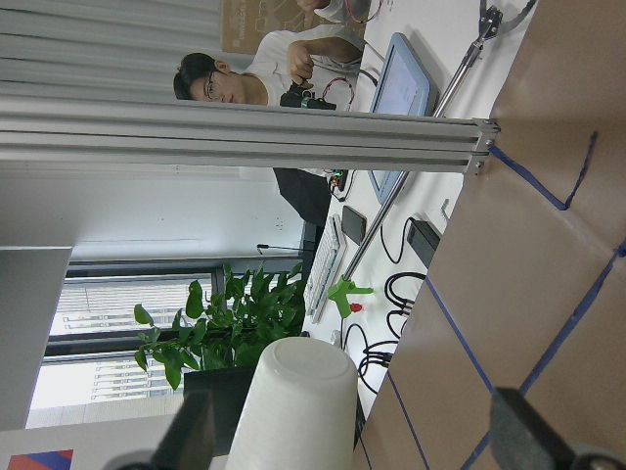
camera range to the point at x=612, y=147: 40 centimeters.
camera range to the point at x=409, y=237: 87 centimeters.
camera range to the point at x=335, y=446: 22 centimeters.
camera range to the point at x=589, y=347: 43 centimeters.
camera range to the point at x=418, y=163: 54 centimeters.
